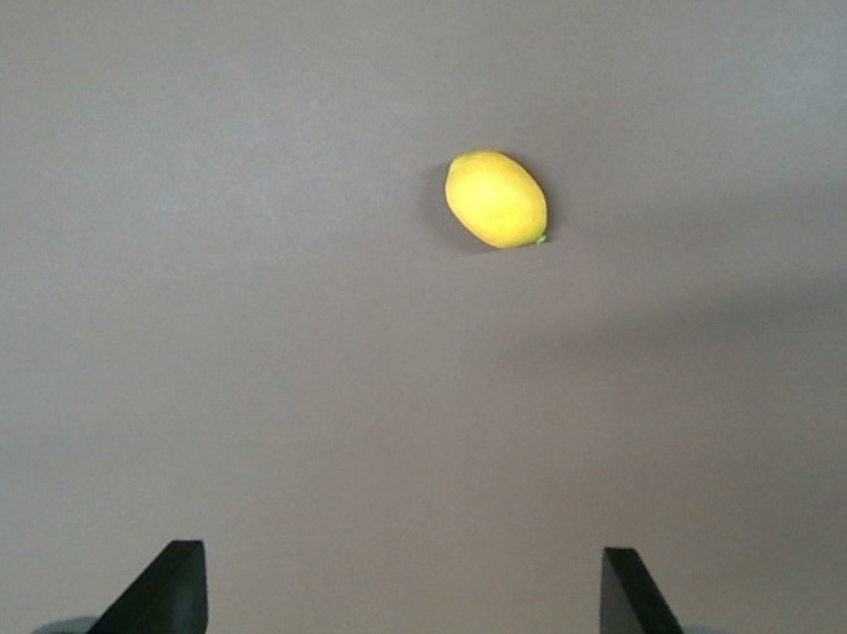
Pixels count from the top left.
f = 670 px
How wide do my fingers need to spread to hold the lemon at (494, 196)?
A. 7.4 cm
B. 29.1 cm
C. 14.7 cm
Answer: A
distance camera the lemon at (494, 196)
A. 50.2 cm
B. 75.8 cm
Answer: A
